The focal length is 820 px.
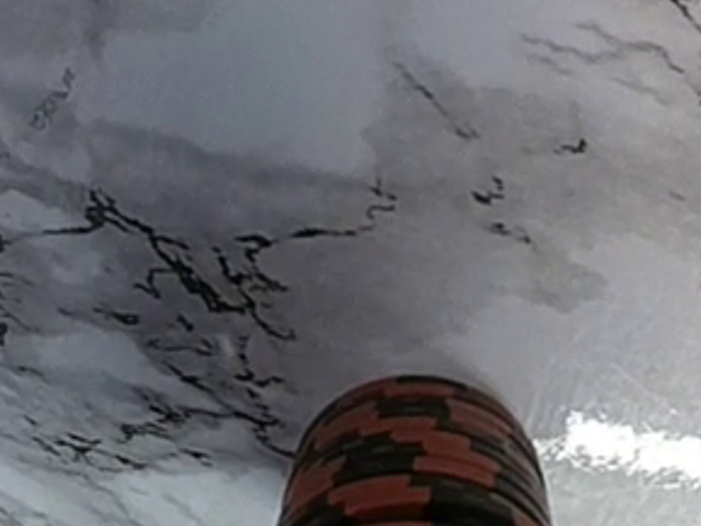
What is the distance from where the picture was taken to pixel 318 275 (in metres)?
0.121

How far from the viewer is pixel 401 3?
10.9 centimetres

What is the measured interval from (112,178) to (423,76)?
48mm

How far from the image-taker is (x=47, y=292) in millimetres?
125

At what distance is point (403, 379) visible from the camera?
12.3 centimetres

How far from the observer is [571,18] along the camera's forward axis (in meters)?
0.107

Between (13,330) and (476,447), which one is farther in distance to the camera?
(13,330)

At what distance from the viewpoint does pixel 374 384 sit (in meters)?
0.124

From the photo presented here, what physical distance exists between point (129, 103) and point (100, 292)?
30mm

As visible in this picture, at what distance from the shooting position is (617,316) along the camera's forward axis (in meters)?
0.119

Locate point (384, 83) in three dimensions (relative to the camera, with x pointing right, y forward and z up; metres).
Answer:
(0.005, 0.112, 0.025)

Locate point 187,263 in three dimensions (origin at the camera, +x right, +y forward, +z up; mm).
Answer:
(-24, 122, 0)

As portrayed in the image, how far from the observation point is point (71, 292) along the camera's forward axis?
0.410ft

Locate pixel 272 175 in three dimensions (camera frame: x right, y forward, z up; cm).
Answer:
(-1.1, 11.7, 1.2)

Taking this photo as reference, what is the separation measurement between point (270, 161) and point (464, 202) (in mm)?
28

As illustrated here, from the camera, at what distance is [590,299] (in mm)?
118

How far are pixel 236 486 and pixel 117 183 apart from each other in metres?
0.053

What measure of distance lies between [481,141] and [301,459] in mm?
53

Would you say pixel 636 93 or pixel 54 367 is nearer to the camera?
pixel 636 93

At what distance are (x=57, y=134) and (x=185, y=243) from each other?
26mm
